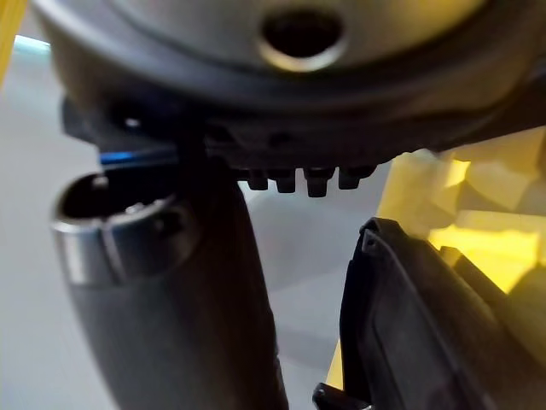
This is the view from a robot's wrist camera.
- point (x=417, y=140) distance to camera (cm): 6.8
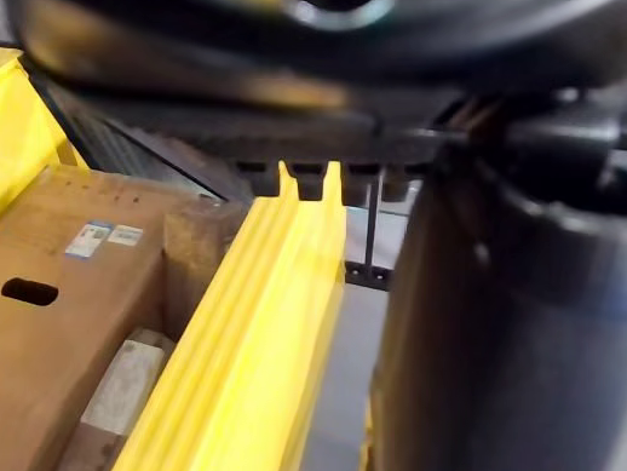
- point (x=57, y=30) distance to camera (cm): 4.6
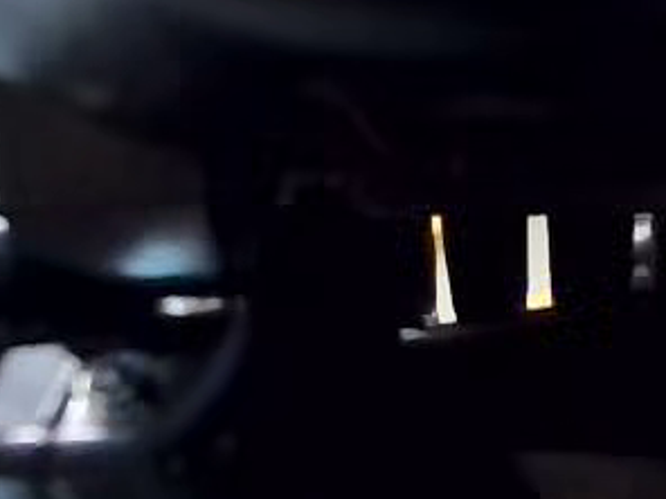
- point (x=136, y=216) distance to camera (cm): 7.1
